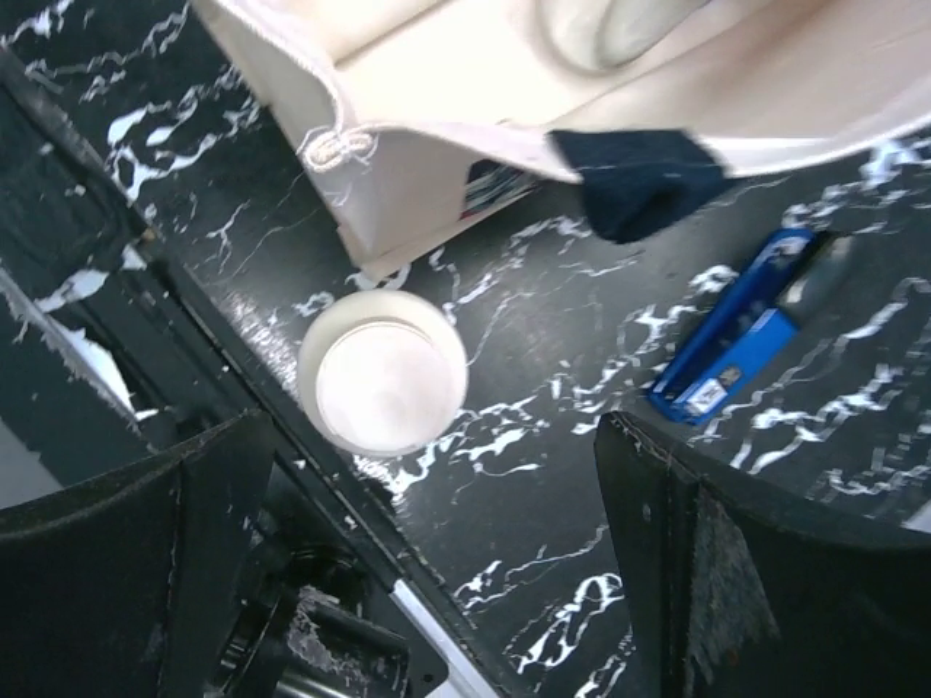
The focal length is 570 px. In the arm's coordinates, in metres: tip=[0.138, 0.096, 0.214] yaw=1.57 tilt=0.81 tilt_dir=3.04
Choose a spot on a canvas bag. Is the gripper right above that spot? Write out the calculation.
Canvas bag: at (415, 101)
Where the gripper would land: (423, 391)
Error right in the image ≈ 0.004 m
Error up in the image ≈ 0.149 m
Image right, in the arm's axes = (cos(yaw), sin(yaw)) = (cos(1.57), sin(1.57)) = (0.001, 1.000)
Image up, in the arm's axes = (-sin(yaw), cos(yaw)) = (-1.000, 0.001)
Move = error right · image right + error up · image up = 0.004 · (0.001, 1.000) + 0.149 · (-1.000, 0.001) = (-0.149, 0.004) m
Goal = tip + move = (0.138, 0.096) + (-0.149, 0.004) = (-0.011, 0.100) m
Length of the move = √((-0.149)² + 0.004²) = 0.149 m
Lined up (within 0.02 m)? 0.149 ≥ 0.02, so no
